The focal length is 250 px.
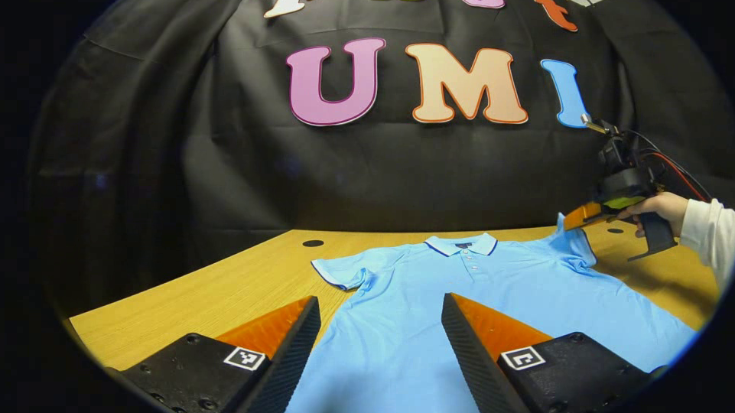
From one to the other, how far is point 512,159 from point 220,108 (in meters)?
0.91

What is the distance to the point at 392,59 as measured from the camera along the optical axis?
565mm

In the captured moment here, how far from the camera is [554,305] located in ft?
0.68

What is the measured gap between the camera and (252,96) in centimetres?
62.6

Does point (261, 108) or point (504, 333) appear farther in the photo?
point (261, 108)

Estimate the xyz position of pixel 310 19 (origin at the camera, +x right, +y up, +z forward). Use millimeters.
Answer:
(-206, 699, 567)

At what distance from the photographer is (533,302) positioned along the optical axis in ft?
0.74

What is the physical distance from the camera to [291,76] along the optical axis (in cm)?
60.8

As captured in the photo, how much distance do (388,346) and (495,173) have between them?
566 mm

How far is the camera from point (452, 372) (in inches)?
5.81

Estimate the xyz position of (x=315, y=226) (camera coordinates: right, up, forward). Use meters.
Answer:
(-0.153, -0.066, 0.707)

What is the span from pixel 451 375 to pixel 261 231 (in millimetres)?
680

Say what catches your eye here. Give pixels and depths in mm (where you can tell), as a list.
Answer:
- wooden table (216, 291): 302 mm
- white sleeve (717, 234)

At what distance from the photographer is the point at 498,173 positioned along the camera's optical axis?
1.924 feet

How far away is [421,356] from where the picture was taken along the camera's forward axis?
6.94 inches

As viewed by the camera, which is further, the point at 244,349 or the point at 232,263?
the point at 232,263

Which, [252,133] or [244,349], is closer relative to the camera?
[244,349]

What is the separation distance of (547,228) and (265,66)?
3.364 feet
